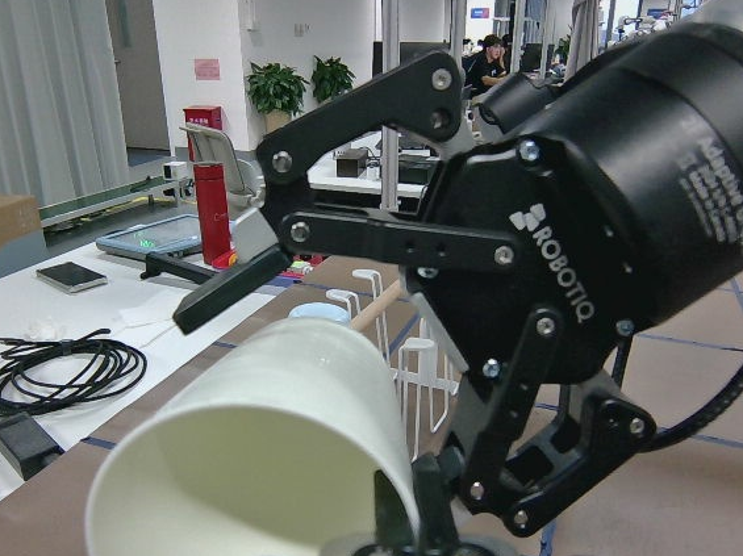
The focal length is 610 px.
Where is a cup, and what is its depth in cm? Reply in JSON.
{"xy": [254, 467], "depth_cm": 19.0}
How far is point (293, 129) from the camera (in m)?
0.157
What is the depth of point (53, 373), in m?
0.916
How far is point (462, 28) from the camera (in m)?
1.804
